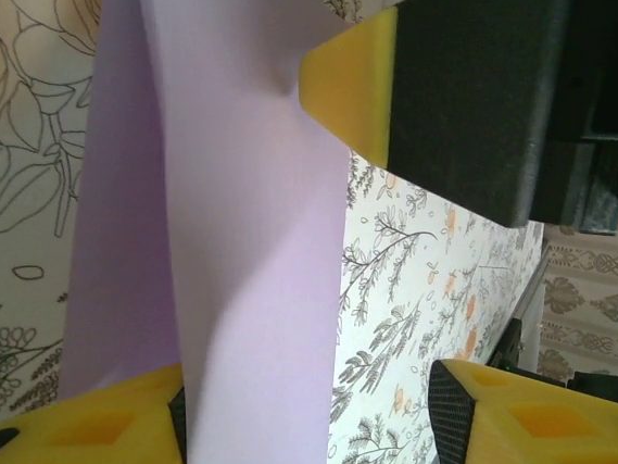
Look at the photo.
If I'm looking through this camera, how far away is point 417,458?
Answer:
Approximately 0.298 m
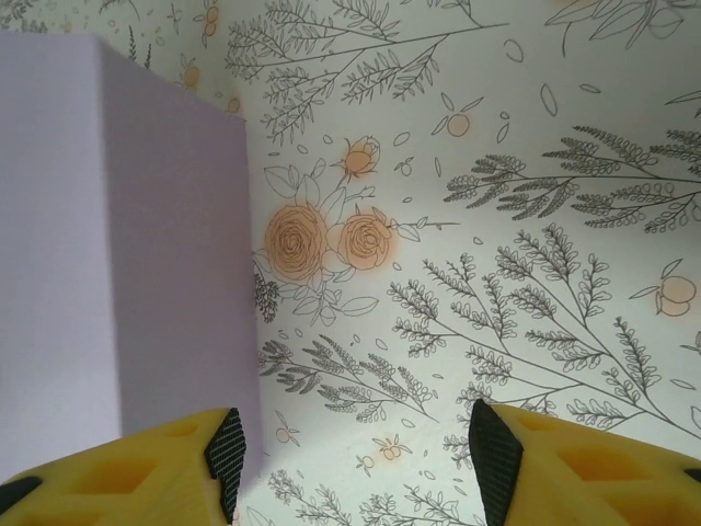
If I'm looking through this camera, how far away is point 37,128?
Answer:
Approximately 0.128 m
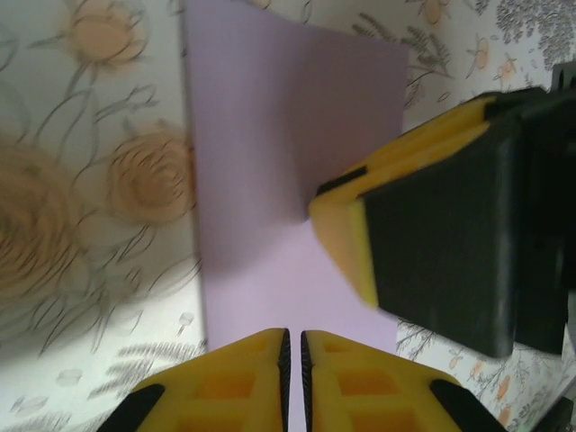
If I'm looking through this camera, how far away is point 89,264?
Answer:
Approximately 0.095 m
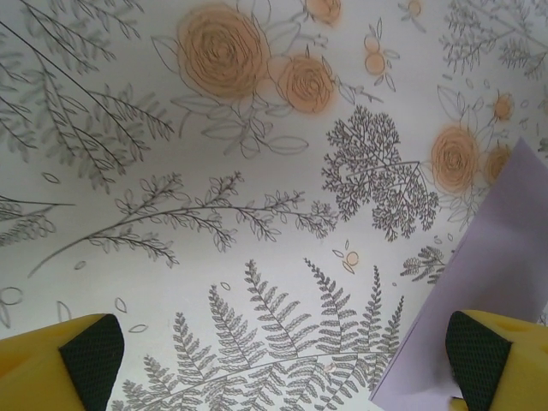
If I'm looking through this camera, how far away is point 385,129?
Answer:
Approximately 0.178 m
